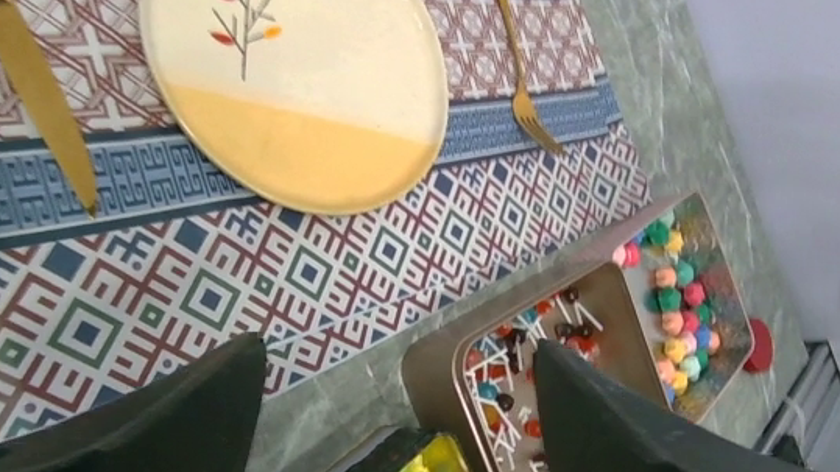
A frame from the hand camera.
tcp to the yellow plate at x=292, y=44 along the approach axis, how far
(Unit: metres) 0.264
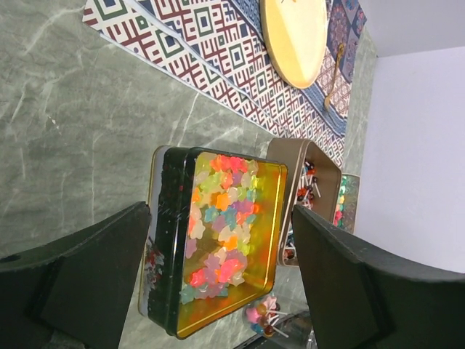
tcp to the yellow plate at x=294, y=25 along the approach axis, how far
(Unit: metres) 0.372
